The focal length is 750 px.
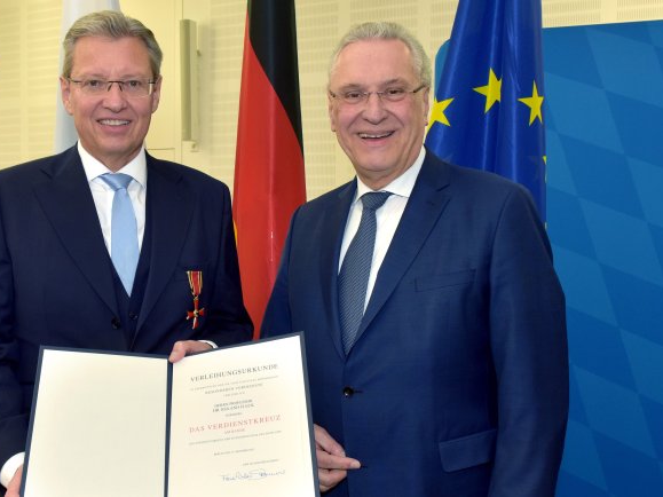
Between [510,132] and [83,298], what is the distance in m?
1.81

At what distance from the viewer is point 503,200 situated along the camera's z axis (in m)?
1.67

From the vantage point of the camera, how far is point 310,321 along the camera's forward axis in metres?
1.83

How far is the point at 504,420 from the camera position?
164 centimetres

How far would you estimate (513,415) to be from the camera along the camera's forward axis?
5.32ft

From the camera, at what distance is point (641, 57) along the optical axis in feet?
14.4

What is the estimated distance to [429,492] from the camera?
1.68 m

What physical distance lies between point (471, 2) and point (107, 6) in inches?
70.4

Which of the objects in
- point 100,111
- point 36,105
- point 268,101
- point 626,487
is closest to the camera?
point 100,111

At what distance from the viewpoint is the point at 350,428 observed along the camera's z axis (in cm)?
172

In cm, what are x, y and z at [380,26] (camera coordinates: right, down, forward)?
(12, -53, 180)

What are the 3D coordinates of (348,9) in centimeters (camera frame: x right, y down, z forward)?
(13, -189, 598)

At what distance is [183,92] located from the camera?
6.46m

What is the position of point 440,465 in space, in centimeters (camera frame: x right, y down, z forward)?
(24, 48, 167)

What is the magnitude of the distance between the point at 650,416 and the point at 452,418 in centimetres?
301

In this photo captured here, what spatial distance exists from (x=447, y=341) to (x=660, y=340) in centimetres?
298

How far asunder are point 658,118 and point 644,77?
262 mm

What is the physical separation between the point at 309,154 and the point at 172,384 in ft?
15.2

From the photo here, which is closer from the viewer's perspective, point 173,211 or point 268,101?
point 173,211

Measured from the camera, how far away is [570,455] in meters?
4.38

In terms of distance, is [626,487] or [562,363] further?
[626,487]

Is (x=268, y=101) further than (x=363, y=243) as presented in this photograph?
Yes

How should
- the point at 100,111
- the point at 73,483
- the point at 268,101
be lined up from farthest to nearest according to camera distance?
1. the point at 268,101
2. the point at 100,111
3. the point at 73,483
